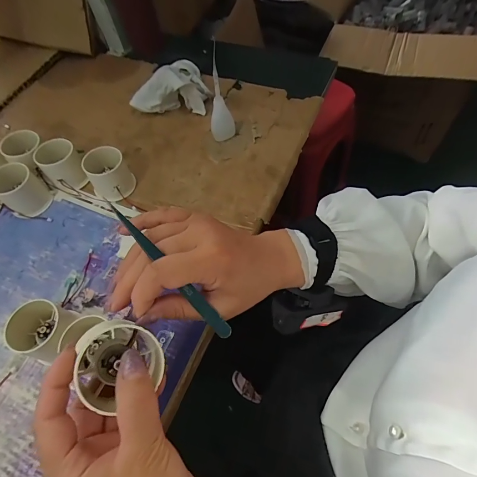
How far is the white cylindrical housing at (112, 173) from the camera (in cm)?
42.3
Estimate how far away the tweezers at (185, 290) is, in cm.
22.3
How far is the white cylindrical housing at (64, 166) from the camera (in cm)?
43.0
